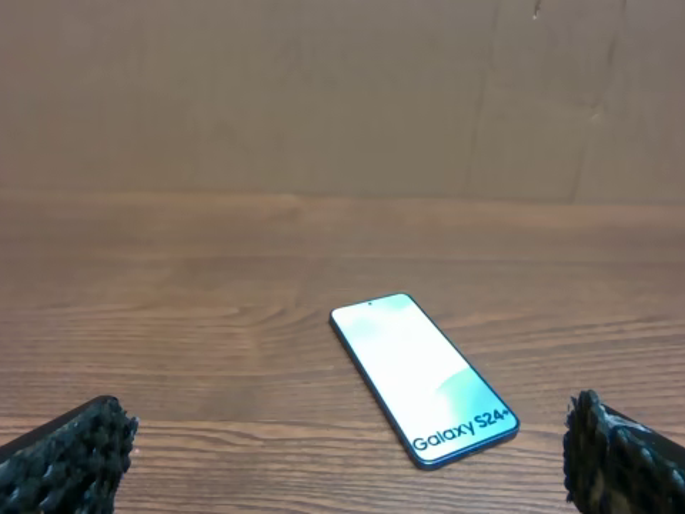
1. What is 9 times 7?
Nine times seven is 63.
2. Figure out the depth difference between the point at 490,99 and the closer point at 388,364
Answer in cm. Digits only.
23.2
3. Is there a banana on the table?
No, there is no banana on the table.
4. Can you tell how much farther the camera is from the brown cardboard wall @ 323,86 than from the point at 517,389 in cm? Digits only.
23.8
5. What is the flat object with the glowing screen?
A smartphone
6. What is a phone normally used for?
Calling and messaging people
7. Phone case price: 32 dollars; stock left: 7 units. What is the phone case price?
32 dollars
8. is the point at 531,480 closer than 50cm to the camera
Yes.
